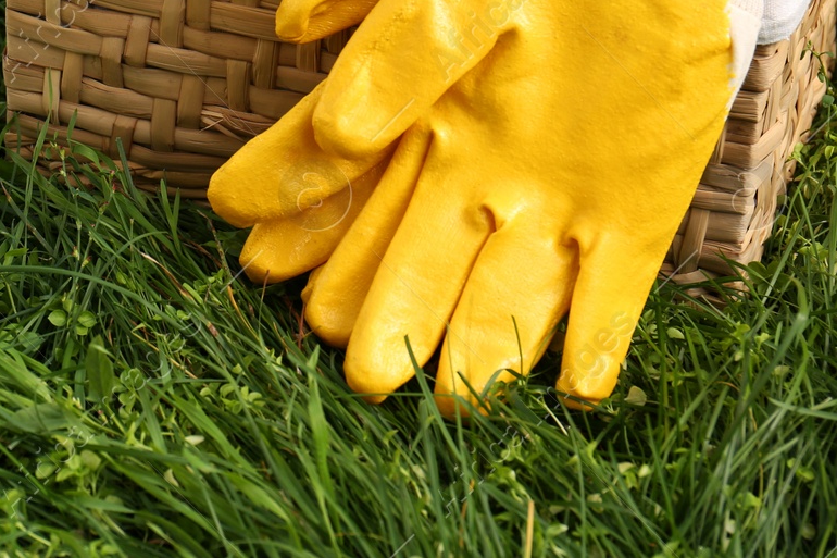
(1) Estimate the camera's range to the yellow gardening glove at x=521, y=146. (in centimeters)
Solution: It's about 97.4 centimeters away.
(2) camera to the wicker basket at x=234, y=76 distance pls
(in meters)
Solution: Roughly 1.061 meters.
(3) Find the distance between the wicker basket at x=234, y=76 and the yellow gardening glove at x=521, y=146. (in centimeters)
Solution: About 15.4 centimeters.
